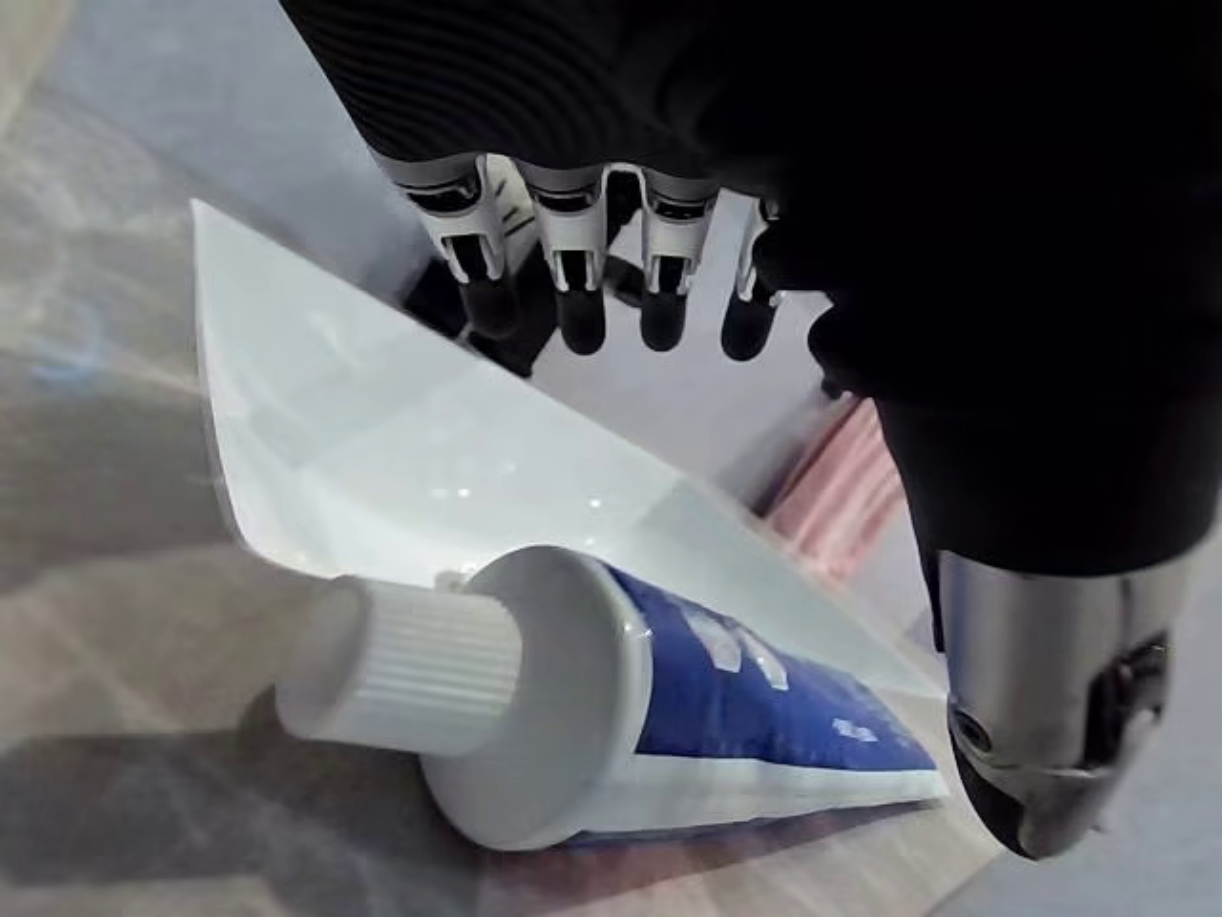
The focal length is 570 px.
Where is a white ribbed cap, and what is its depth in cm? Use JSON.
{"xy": [401, 667], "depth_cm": 8.1}
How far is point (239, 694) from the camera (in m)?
0.079
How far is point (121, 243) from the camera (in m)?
0.195
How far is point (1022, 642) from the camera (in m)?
0.073
